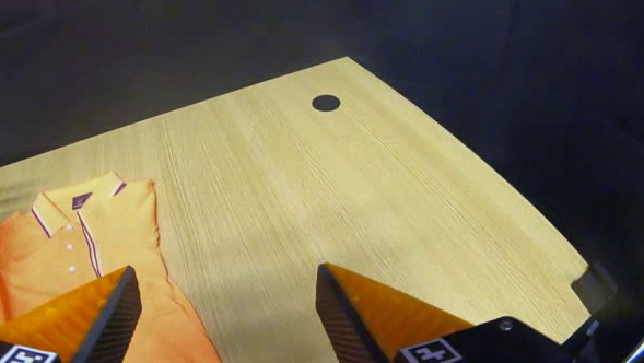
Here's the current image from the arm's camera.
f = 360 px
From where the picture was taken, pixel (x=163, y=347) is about 319 millimeters away.
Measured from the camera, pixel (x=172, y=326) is 340 millimeters away.
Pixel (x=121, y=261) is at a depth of 397 millimeters.
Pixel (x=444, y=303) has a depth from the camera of 363 millimeters.
